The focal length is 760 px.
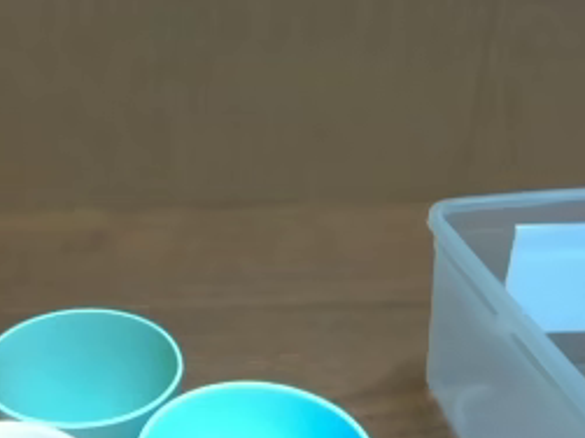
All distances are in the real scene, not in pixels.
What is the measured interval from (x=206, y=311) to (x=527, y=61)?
31.9 centimetres

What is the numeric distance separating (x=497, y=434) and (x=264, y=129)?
334 mm

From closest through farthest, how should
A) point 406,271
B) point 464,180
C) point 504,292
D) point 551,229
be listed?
1. point 504,292
2. point 551,229
3. point 406,271
4. point 464,180

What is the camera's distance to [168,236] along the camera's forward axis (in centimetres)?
56.9

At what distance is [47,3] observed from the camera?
0.538 meters

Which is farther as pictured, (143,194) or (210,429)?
(143,194)

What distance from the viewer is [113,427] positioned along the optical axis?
25.0cm

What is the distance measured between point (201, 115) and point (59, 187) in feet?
0.422

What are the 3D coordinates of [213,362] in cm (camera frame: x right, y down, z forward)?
(-4.5, 8.1, 42.2)

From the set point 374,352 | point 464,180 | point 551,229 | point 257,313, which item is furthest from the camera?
point 464,180

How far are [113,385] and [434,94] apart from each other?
1.277 ft

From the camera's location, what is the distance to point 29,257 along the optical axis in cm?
52.6

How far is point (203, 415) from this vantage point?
0.264m

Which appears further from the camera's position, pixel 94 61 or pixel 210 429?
pixel 94 61

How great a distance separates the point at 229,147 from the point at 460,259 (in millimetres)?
305

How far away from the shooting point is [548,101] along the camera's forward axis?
634 millimetres

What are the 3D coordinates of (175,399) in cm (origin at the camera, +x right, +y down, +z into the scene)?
(-4.1, 6.3, 25.7)

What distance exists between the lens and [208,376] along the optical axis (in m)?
0.410

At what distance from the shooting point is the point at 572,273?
408mm

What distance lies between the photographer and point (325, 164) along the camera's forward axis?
24.64 inches

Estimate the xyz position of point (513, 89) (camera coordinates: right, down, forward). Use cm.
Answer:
(16.3, -9.6, 62.4)

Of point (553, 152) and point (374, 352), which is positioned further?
point (553, 152)

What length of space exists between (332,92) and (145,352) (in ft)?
1.139
